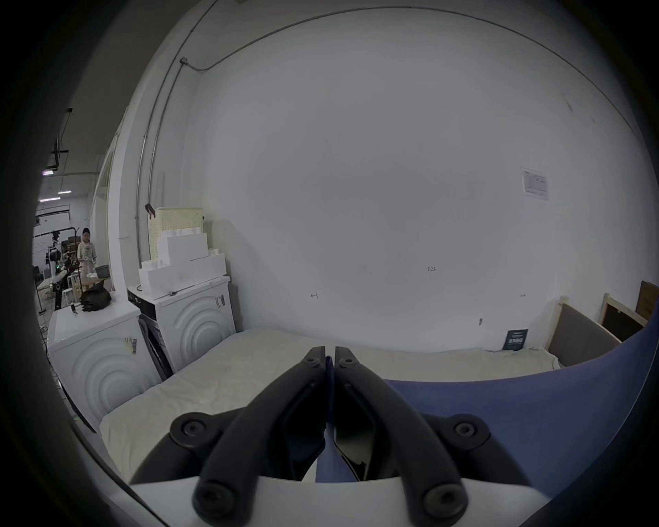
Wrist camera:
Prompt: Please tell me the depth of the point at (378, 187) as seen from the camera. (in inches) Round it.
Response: Its depth is about 36 inches.

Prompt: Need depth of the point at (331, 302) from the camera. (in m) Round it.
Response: The point at (331, 302) sits about 1.10 metres away.

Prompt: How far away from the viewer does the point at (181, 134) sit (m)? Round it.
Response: Around 1.27 metres.

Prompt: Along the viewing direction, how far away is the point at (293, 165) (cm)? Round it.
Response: Close to 104 centimetres.

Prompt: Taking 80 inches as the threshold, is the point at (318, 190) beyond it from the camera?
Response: no

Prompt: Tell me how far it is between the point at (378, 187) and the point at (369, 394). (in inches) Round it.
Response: About 39 inches, straight-line.

